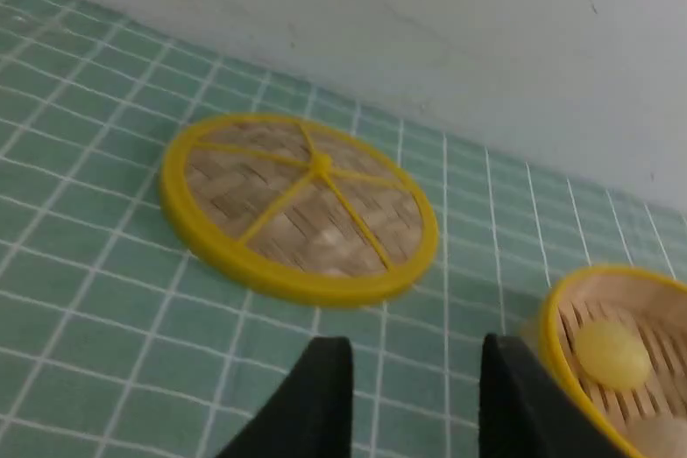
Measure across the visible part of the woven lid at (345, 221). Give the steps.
True size ≈ 20.5 cm
Edges: (182, 176), (434, 247)
Size in pixels = sqrt((434 - 182)^2 + (247 - 176)^2) = 262 px
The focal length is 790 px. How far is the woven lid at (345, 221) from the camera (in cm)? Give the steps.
Distance = focal length * true size / size in pixels = 790 * 20.5 / 262 = 61.8 cm
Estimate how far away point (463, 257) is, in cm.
67.3
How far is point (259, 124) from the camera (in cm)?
66.6
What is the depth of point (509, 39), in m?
0.799
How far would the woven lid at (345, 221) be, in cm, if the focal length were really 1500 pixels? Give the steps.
Distance = focal length * true size / size in pixels = 1500 * 20.5 / 262 = 117.4 cm
